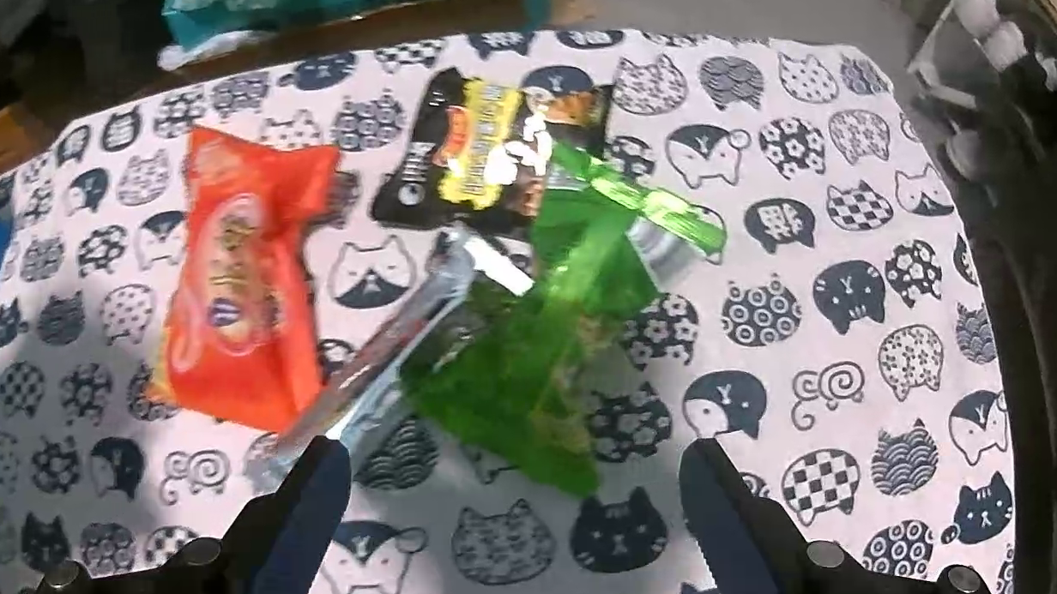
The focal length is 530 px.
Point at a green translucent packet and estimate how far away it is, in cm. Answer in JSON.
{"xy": [557, 349], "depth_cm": 17.8}
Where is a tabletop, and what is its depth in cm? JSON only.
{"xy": [840, 529], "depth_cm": 19.2}
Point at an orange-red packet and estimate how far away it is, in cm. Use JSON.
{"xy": [244, 280], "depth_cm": 20.4}
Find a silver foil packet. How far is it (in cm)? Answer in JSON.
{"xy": [396, 353], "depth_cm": 20.9}
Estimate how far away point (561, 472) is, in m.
0.200
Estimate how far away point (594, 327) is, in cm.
18.1
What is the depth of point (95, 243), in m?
0.246
